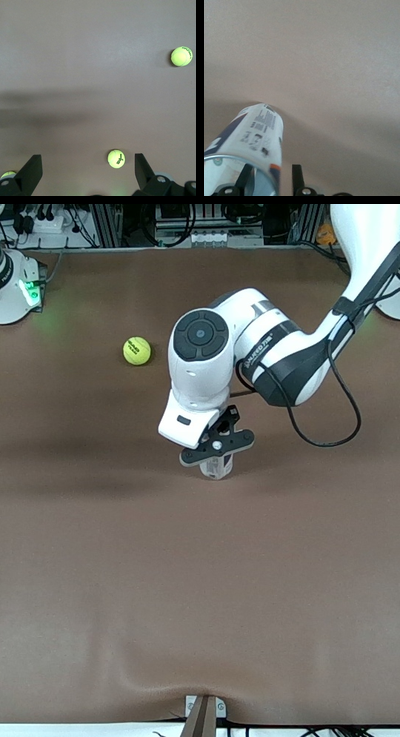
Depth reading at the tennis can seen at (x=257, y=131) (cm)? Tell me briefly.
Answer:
About 17.8 centimeters.
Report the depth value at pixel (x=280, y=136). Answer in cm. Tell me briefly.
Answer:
Close to 23.5 centimeters.
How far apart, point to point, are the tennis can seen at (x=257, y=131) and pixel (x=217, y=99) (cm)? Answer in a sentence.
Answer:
The distance is about 17.6 centimeters.
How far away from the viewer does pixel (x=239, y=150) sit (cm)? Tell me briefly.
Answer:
13.5 centimeters or so.
